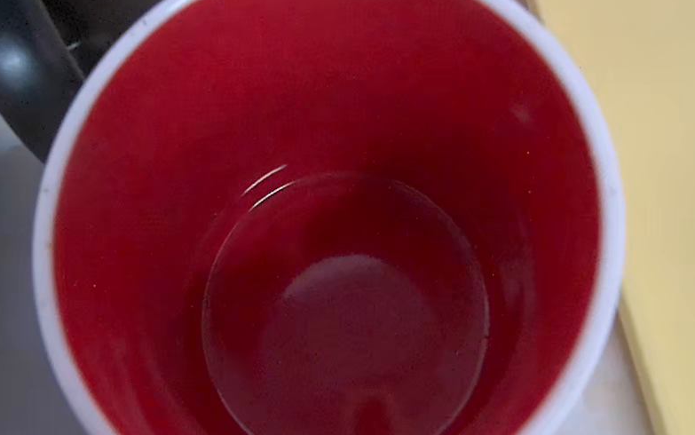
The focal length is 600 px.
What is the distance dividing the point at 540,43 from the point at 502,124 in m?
0.018

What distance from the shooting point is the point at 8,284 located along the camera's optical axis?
0.168 meters

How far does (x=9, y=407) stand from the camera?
0.156m

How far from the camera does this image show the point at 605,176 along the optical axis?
83mm

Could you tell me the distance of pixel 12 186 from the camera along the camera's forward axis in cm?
17.8

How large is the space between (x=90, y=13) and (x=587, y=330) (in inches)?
4.44

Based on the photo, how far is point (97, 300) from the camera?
0.304 ft

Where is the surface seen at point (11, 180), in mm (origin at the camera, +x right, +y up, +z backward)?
(-103, 10, -179)

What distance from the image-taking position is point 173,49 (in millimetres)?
99

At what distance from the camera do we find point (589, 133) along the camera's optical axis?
85mm

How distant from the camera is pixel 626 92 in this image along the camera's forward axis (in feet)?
0.572

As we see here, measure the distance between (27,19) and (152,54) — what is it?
19 millimetres

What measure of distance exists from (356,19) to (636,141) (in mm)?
101

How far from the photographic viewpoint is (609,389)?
0.497 feet

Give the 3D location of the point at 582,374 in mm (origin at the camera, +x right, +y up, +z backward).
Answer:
(29, -18, -74)

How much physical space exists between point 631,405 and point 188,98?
126 millimetres

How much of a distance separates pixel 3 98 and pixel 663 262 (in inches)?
6.04

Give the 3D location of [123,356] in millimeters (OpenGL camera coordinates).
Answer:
(-37, -21, -95)
